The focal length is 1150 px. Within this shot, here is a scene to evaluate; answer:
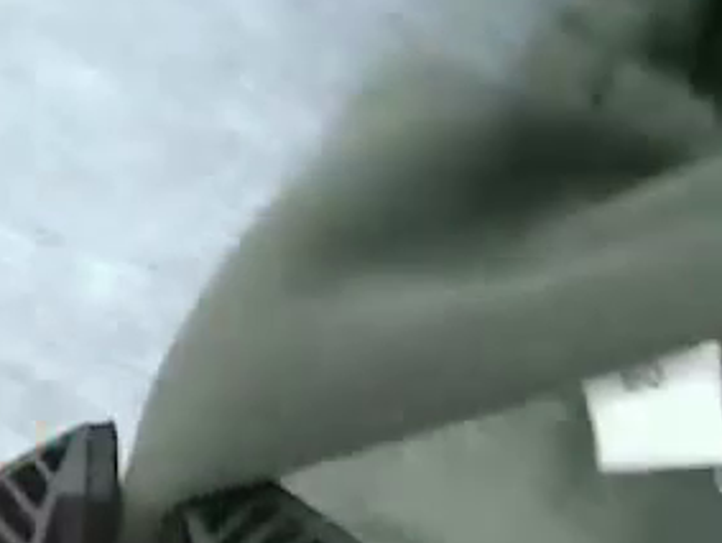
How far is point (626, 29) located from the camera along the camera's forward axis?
0.264m

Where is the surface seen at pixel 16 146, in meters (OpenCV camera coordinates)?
(-0.103, -0.038, 0.337)

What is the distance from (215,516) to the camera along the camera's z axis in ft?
0.386

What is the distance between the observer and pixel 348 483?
26.8cm

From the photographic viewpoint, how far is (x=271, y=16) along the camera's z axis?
325 mm

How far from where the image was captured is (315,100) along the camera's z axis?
0.320 meters

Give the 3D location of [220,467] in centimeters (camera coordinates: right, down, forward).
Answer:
(-1.5, 2.1, 12.2)

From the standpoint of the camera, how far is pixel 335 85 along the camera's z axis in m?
0.319

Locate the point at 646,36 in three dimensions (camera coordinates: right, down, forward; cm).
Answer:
(6.2, -5.1, 26.3)

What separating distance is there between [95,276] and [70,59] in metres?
0.067

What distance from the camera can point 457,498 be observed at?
0.262 m

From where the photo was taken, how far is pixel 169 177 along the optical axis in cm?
32.6

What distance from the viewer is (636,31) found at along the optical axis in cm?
26.4
